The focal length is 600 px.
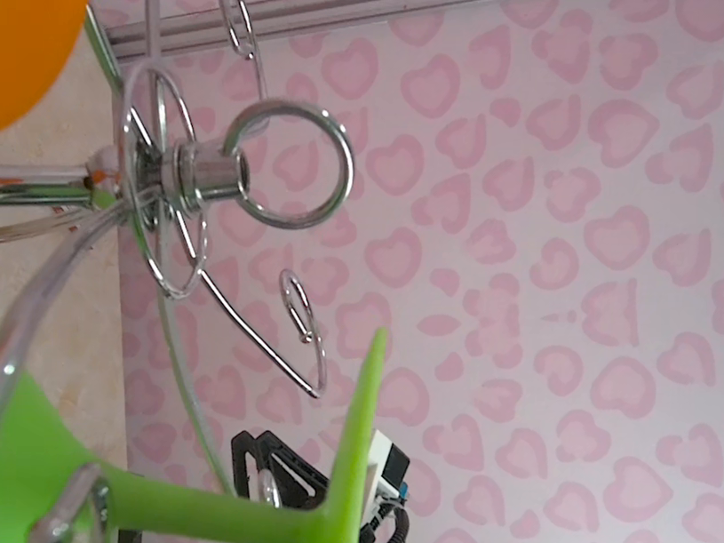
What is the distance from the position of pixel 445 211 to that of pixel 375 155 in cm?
11.2

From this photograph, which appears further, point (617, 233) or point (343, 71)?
point (343, 71)

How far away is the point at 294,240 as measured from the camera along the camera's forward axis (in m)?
0.794

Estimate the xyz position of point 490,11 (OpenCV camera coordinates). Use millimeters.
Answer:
(150, -288, 793)

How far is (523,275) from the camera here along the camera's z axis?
2.500 feet

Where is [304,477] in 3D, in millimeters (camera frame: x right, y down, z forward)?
(-43, 141, 414)

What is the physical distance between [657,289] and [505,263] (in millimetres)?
176

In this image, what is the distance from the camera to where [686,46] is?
0.767 m

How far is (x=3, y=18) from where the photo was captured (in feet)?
0.257

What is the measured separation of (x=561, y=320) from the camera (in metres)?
0.753

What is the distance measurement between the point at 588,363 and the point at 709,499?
201 millimetres

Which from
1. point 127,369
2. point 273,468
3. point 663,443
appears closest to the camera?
point 273,468

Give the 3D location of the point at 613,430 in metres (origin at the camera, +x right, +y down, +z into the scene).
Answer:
(0.300, 0.184, 0.734)

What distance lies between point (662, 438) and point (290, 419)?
454 mm

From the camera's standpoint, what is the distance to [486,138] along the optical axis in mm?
781

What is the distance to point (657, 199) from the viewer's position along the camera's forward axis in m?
0.756

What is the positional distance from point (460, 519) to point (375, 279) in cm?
30.6

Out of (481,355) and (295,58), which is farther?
(295,58)

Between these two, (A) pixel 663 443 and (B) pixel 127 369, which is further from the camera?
(B) pixel 127 369

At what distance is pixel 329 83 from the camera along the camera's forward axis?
0.807 meters

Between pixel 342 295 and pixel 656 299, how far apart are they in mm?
376

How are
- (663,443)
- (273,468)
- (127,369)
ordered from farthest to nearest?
1. (127,369)
2. (663,443)
3. (273,468)

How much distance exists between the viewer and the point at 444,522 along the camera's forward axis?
73.8 centimetres
